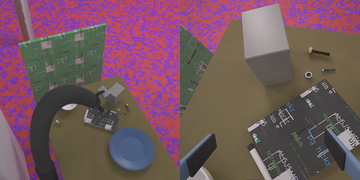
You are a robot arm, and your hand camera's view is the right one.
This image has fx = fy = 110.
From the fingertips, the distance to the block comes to 11.5 cm.
